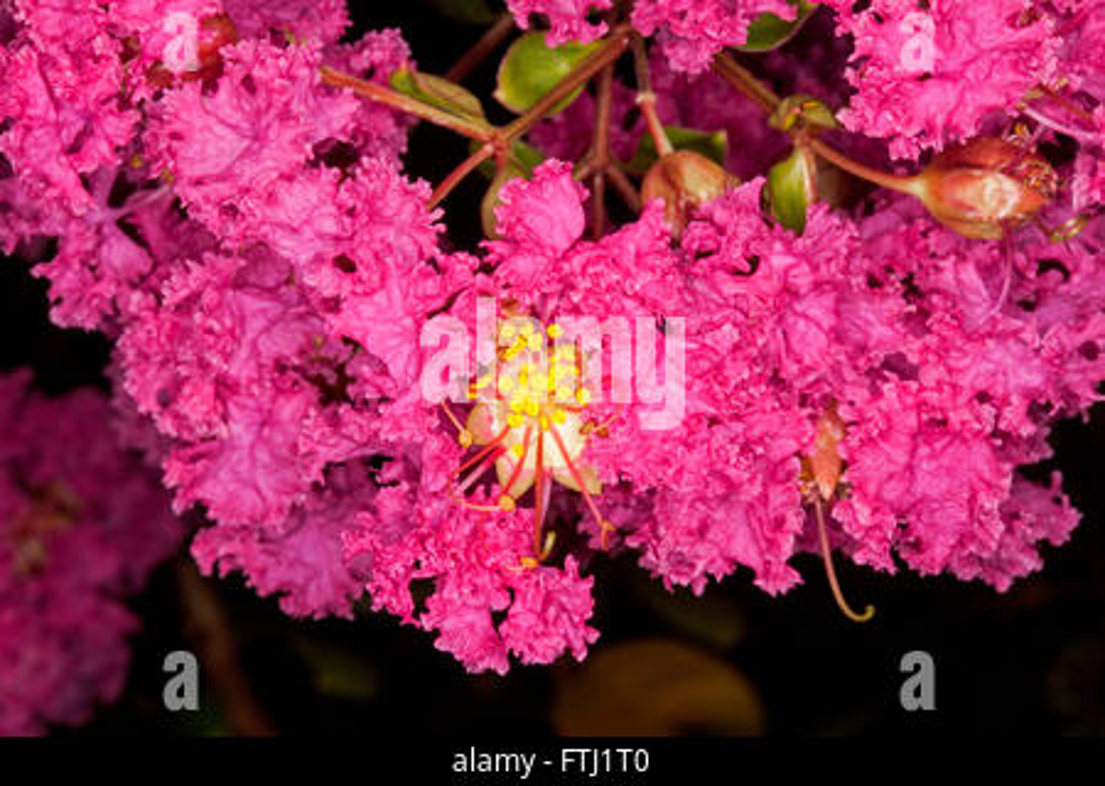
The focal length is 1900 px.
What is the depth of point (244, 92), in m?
0.146
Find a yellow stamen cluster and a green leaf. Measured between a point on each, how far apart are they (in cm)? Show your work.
Yellow stamen cluster: at (531, 426), depth ≈ 14.8 cm
Green leaf: at (536, 72), depth ≈ 16.5 cm
Offset in the image plane ≈ 3.0 cm
Depth offset = 16.5 - 14.8 = 1.7 cm
Distance = sqrt(offset in the image plane^2 + depth offset^2) = sqrt(3.0^2 + 1.7^2) = 3.4 cm
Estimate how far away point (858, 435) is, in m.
0.150
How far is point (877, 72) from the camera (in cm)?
14.3
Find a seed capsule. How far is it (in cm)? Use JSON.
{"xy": [985, 187], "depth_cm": 14.6}
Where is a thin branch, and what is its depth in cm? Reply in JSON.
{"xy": [408, 104], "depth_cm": 15.4}
